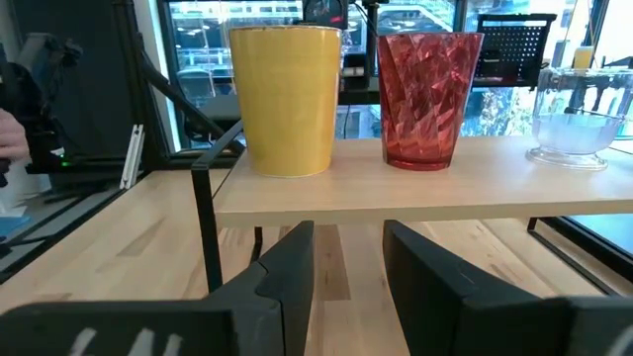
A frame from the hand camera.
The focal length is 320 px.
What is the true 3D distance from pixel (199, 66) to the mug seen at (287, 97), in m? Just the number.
3.96
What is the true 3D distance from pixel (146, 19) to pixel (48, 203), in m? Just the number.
3.41
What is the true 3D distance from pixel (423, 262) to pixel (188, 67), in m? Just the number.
4.21
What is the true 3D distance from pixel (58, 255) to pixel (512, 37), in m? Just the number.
2.81
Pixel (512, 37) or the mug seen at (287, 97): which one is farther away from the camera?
pixel (512, 37)
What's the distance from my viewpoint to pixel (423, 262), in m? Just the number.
0.07
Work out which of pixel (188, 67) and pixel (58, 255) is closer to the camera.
pixel (58, 255)
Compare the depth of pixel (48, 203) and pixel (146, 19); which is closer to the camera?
pixel (48, 203)
